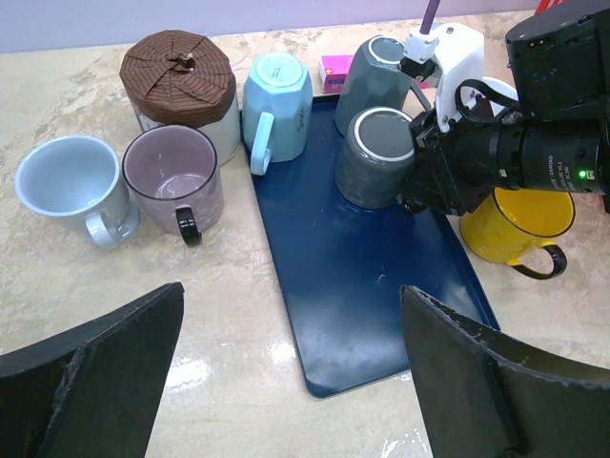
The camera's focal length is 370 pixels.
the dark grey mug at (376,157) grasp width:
71 millimeters
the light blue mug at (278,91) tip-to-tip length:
123 millimeters
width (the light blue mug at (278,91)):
76 millimeters
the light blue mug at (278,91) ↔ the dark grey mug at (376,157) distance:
119 millimeters
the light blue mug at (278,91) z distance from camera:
375 millimeters
